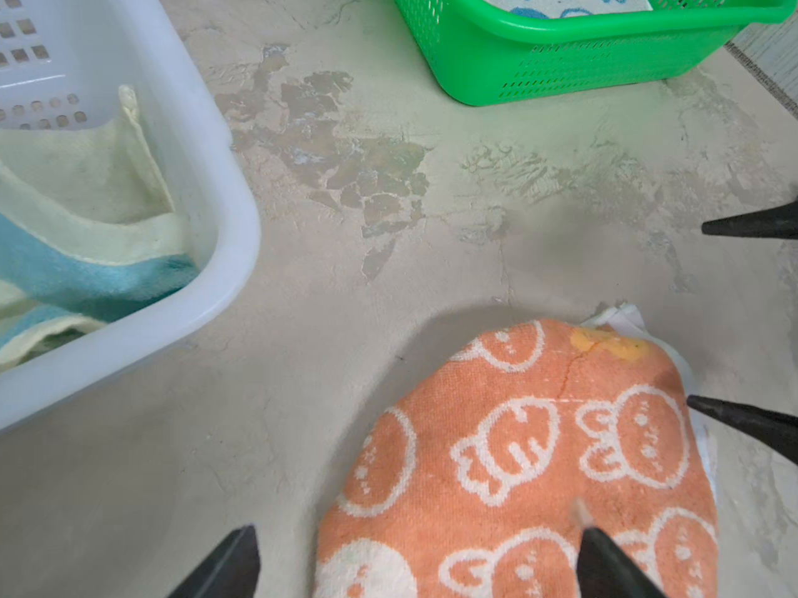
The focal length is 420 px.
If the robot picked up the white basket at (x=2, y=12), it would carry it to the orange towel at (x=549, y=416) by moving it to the right in the frame.
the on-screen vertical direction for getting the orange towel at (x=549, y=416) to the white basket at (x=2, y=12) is up
